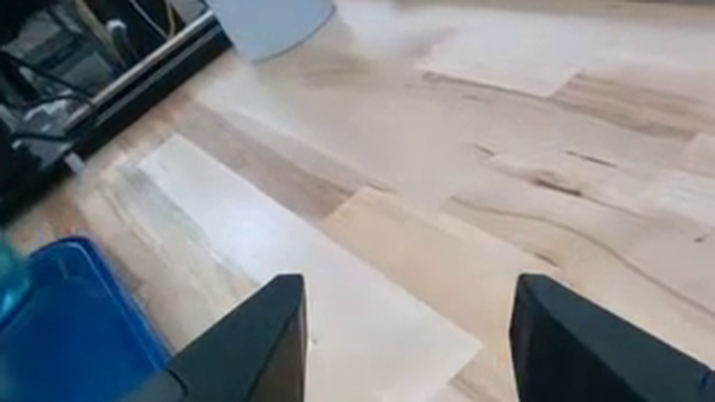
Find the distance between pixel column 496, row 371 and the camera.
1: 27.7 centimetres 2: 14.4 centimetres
1
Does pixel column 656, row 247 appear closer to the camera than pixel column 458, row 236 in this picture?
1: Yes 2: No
1
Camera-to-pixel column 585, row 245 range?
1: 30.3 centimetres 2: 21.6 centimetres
1
